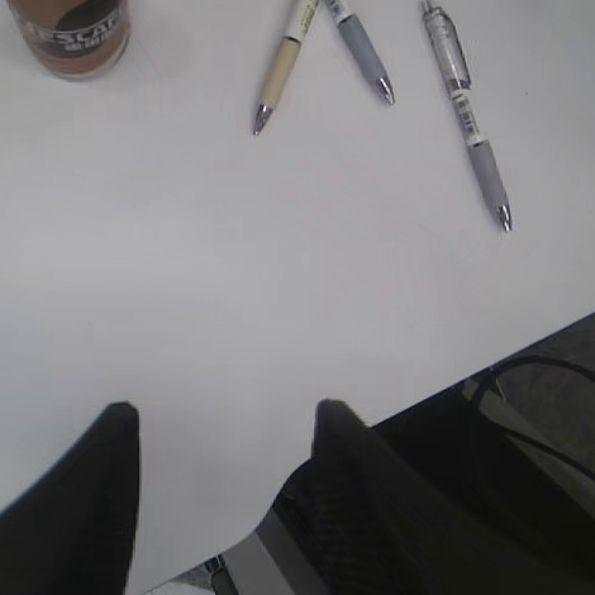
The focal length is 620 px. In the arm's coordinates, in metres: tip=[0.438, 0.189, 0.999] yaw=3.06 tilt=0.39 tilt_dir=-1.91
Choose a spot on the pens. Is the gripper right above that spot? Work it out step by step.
Pens: at (469, 108)
Where the gripper would land: (176, 342)
Offset right in the image ≈ 0.170 m
Offset up in the image ≈ 0.139 m
Image right, in the arm's axes = (cos(yaw), sin(yaw)) = (cos(3.06), sin(3.06)) = (-0.997, 0.082)
Image up, in the arm's axes = (-sin(yaw), cos(yaw)) = (-0.082, -0.997)
Move = offset right × image right + offset up × image up = 0.170 × (-0.997, 0.082) + 0.139 × (-0.082, -0.997) = (-0.181, -0.125) m
Goal = tip + move = (0.438, 0.189) + (-0.181, -0.125) = (0.257, 0.064) m
Distance to move = √((-0.181)² + (-0.125)²) = 0.220 m
Lined up (within 0.02 m)? 0.220 ≥ 0.02, so no
